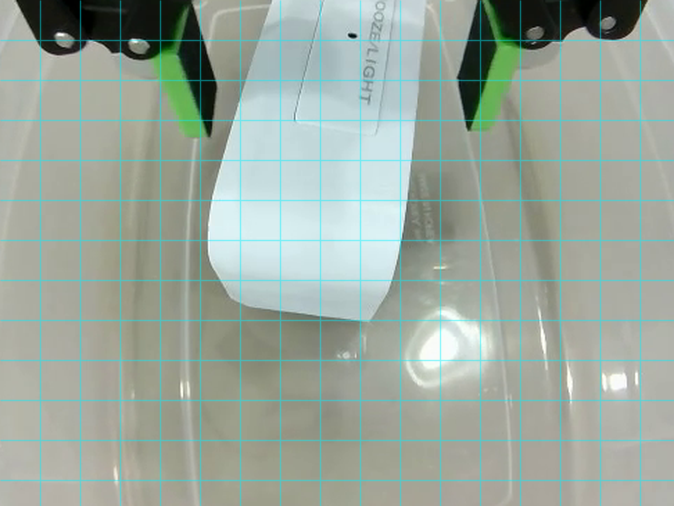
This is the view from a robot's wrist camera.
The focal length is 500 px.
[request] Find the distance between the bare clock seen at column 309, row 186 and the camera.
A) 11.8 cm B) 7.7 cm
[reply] A)
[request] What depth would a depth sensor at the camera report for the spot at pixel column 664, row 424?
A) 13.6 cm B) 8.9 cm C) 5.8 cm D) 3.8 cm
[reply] A)
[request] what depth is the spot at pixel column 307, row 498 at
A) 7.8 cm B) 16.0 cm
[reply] B)
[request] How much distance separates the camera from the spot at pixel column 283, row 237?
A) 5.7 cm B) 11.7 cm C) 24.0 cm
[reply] B)
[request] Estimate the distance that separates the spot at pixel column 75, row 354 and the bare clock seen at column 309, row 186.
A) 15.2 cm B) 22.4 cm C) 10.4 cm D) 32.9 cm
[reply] C)
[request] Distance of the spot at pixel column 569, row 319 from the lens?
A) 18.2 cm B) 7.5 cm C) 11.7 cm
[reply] A)
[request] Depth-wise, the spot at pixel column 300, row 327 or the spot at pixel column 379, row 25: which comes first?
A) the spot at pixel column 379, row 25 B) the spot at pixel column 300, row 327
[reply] A)
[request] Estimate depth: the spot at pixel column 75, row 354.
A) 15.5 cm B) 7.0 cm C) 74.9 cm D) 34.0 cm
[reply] A)
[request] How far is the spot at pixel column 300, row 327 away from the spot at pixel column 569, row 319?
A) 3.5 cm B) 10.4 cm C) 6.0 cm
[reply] B)
